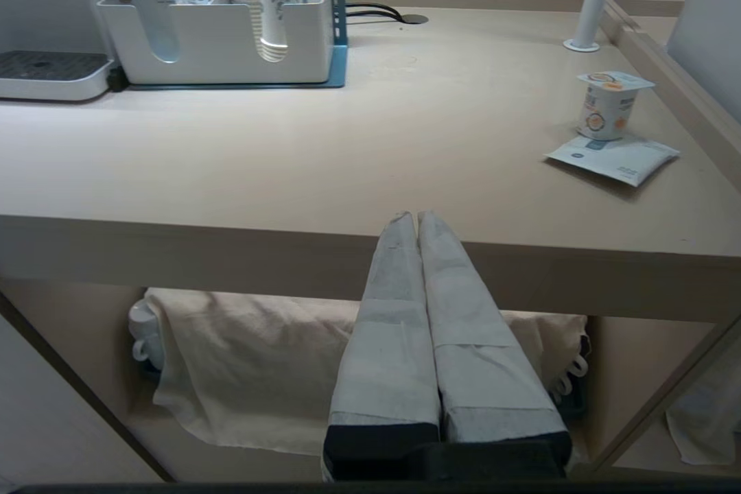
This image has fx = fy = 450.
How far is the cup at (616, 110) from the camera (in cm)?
50.4
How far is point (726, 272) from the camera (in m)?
0.397
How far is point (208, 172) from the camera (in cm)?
46.5
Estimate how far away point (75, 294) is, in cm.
63.5
